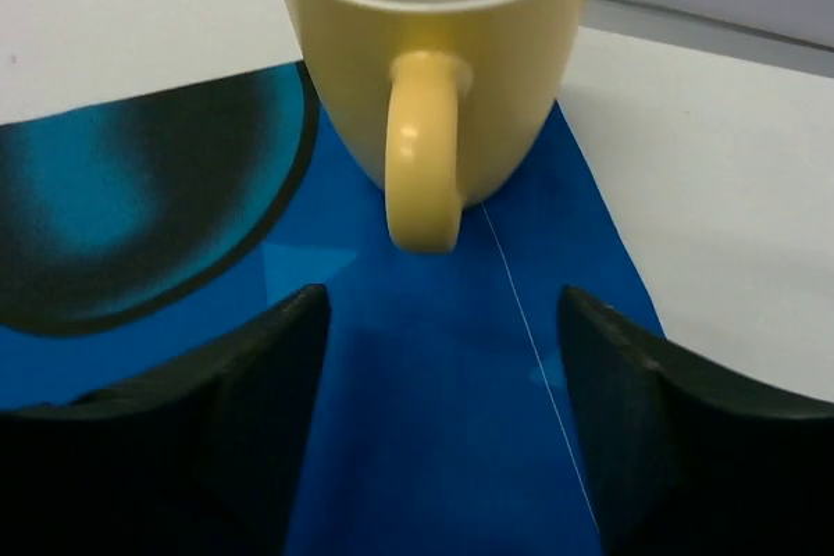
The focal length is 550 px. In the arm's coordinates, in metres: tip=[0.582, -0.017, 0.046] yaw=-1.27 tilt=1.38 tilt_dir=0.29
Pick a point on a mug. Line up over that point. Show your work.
Mug: at (435, 42)
Spot straight below the gripper: (440, 297)
Gap right in the image ≈ -0.002 m
Gap up in the image ≈ 0.033 m
Image right, in the arm's axes = (cos(yaw), sin(yaw)) = (cos(-1.27), sin(-1.27)) = (0.296, -0.955)
Image up, in the arm's axes = (-sin(yaw), cos(yaw)) = (0.955, 0.296)
Move = gap right × image right + gap up × image up = -0.002 × (0.296, -0.955) + 0.033 × (0.955, 0.296) = (0.031, 0.012) m
New position = tip + move = (0.582, -0.017) + (0.031, 0.012) = (0.613, -0.005) m
Length of the move = √(0.031² + 0.012²) = 0.033 m
Lined up already (within 0.02 m)? 0.033 ≥ 0.02, so no
